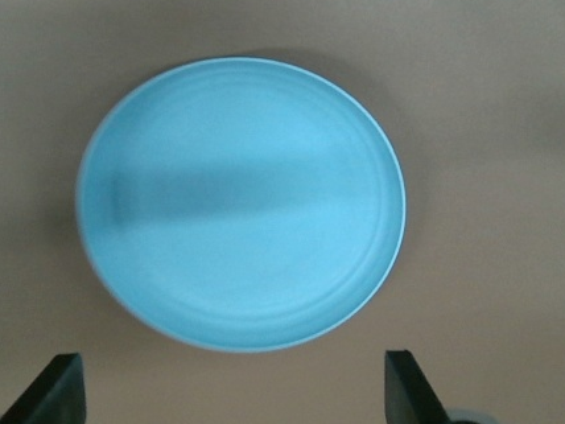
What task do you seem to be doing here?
Possibly reaching for a plate
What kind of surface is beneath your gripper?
It's a plain, smooth-looking surface in a greyish-brown colour.
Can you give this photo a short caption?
Blue plate seen from above
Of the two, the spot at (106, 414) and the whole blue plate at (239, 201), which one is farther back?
spot at (106, 414)
